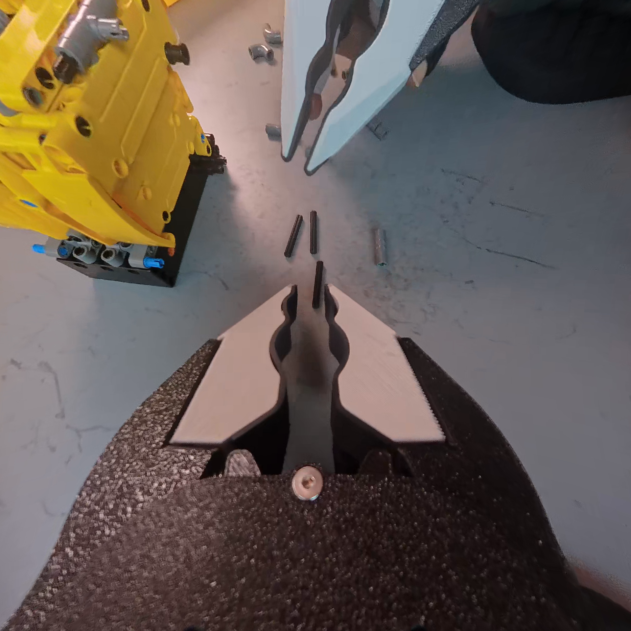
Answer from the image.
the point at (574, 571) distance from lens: 12 cm
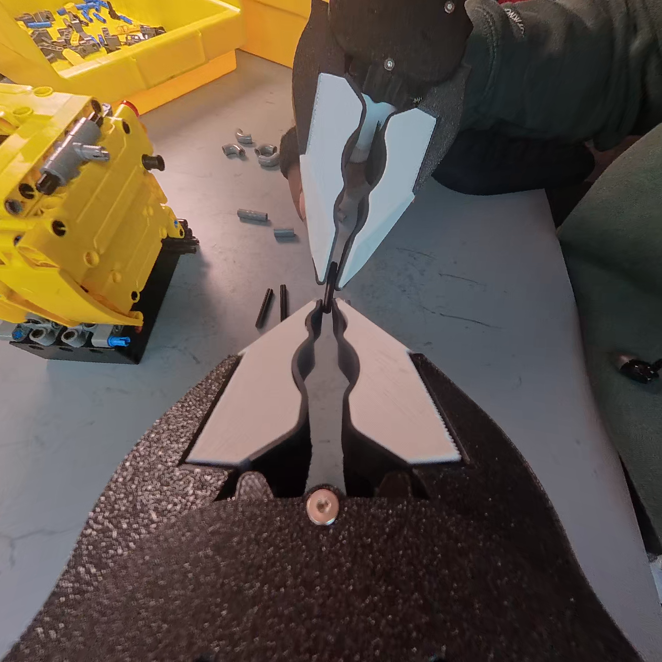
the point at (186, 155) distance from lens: 27 cm
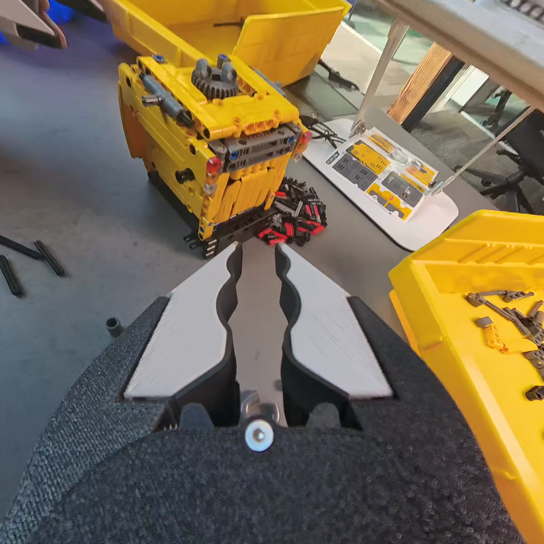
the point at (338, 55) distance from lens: 277 cm
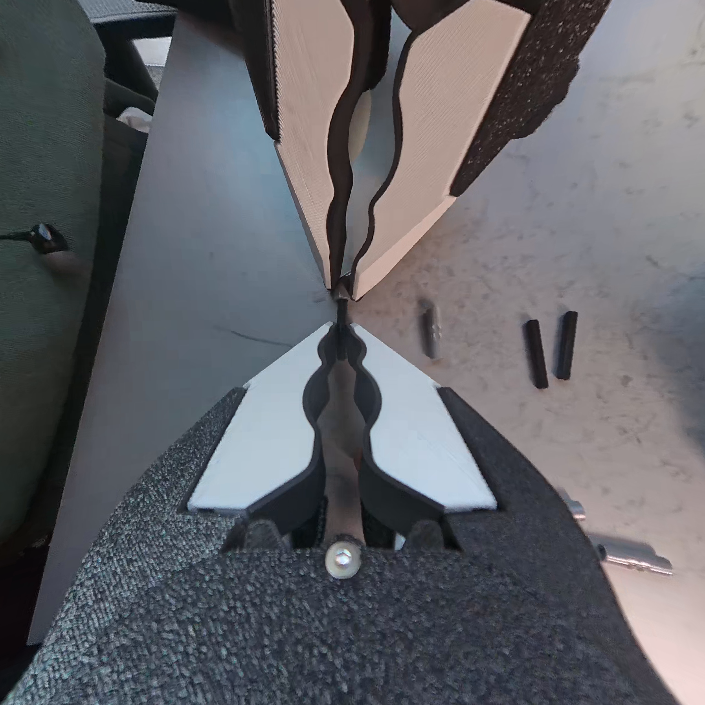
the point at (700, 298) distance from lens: 14 cm
